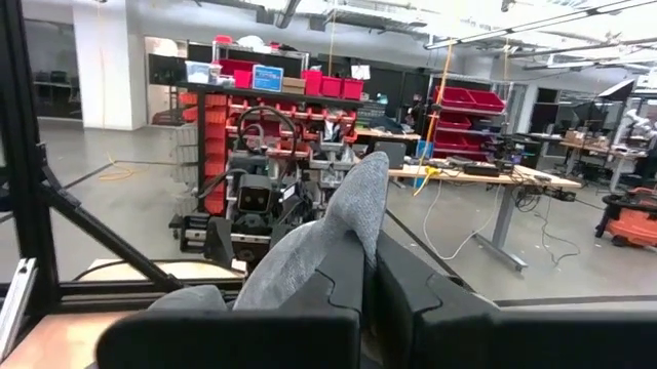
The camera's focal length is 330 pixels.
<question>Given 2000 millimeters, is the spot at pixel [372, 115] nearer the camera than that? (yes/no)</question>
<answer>No</answer>
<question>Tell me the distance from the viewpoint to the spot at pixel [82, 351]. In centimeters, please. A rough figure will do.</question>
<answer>The estimated depth of the spot at pixel [82, 351] from the camera is 50 centimeters.</answer>
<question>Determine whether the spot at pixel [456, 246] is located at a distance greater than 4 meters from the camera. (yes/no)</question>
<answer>No</answer>
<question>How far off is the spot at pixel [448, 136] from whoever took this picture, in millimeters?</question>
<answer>The spot at pixel [448, 136] is at a depth of 4929 millimeters.</answer>
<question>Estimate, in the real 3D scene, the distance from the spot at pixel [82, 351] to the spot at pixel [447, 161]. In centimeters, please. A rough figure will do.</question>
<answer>Measured point to point, the spot at pixel [82, 351] and the spot at pixel [447, 161] are 263 centimeters apart.</answer>
